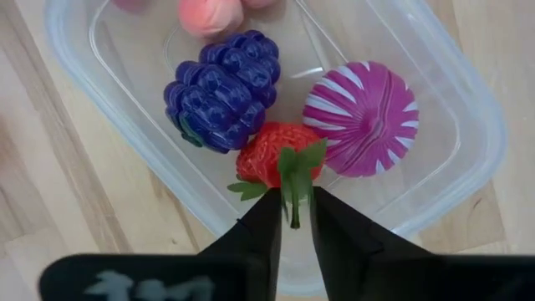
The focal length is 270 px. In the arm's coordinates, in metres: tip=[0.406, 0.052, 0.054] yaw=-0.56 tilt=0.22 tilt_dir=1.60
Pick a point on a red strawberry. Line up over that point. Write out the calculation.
Red strawberry: pixel (269, 157)
Where the gripper would land: (295, 194)
Error right in the picture ~ -0.012 m
Error up in the picture ~ 0.014 m
Picture right, in the arm's axes = (cos(yaw), sin(yaw)) = (cos(-0.56), sin(-0.56)) = (0.847, -0.531)
Picture up, in the arm's axes = (-sin(yaw), cos(yaw)) = (0.531, 0.847)
Move = error right * picture right + error up * picture up = -0.012 * (0.847, -0.531) + 0.014 * (0.531, 0.847) = (-0.003, 0.018) m
New position = tip + move = (0.406, 0.052) + (-0.003, 0.018) = (0.403, 0.070) m
Distance to move = sqrt((-0.003)**2 + 0.018**2) = 0.018 m
Lined up before moving (within 0.02 m)? 0.018 < 0.02, so yes
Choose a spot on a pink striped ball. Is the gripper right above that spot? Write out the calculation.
Pink striped ball: pixel (364, 118)
Where the gripper would land: (295, 194)
Error right in the picture ~ 0.028 m
Error up in the picture ~ 0.031 m
Picture right, in the arm's axes = (cos(yaw), sin(yaw)) = (cos(-0.56), sin(-0.56)) = (0.847, -0.531)
Picture up, in the arm's axes = (-sin(yaw), cos(yaw)) = (0.531, 0.847)
Move = error right * picture right + error up * picture up = 0.028 * (0.847, -0.531) + 0.031 * (0.531, 0.847) = (0.040, 0.011) m
New position = tip + move = (0.406, 0.052) + (0.040, 0.011) = (0.446, 0.063) m
Distance to move = sqrt(0.040**2 + 0.011**2) = 0.041 m
Lined up (within 0.02 m)? 0.041 >= 0.02, so no
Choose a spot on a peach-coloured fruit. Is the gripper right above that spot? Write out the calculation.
Peach-coloured fruit: pixel (210, 16)
Where the gripper would land: (295, 194)
Error right in the picture ~ -0.041 m
Error up in the picture ~ 0.077 m
Picture right, in the arm's axes = (cos(yaw), sin(yaw)) = (cos(-0.56), sin(-0.56)) = (0.847, -0.531)
Picture up, in the arm's axes = (-sin(yaw), cos(yaw)) = (0.531, 0.847)
Move = error right * picture right + error up * picture up = -0.041 * (0.847, -0.531) + 0.077 * (0.531, 0.847) = (0.006, 0.087) m
New position = tip + move = (0.406, 0.052) + (0.006, 0.087) = (0.412, 0.139) m
Distance to move = sqrt(0.006**2 + 0.087**2) = 0.087 m
Lined up (within 0.02 m)? 0.087 >= 0.02, so no
